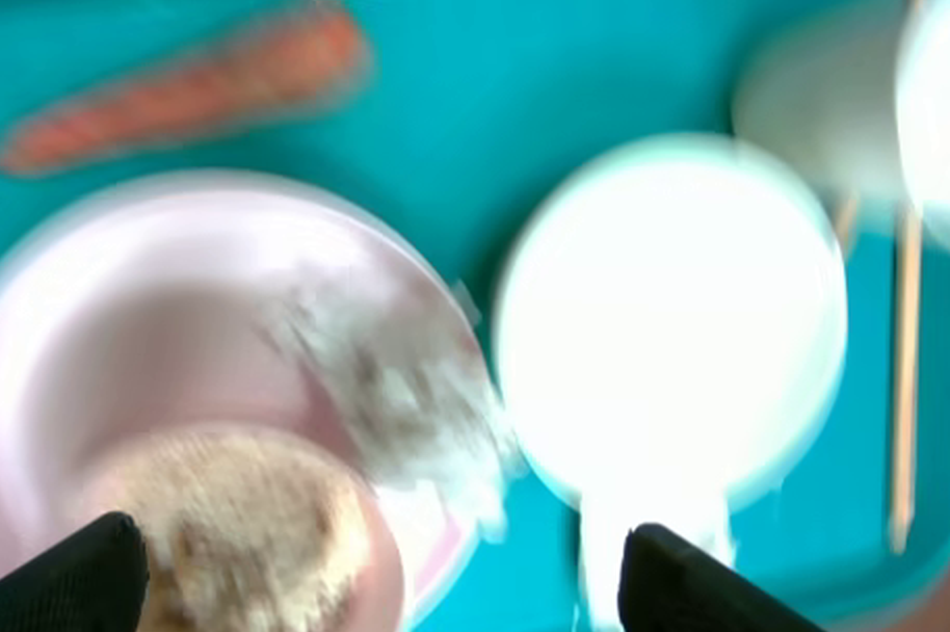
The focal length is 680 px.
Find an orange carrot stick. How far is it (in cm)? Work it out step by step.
Position in the image: (292, 59)
Endpoints: (17, 173), (361, 32)
Span in the image = √((361 - 17)² + (173 - 32)²) = 372 px
Real span ≈ 11.8 cm
Depth = focal length · real span / span in the image = 680 · 11.8 / 372 = 21.6 cm
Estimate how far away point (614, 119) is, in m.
0.244
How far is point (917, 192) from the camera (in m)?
0.174
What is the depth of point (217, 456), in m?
0.236
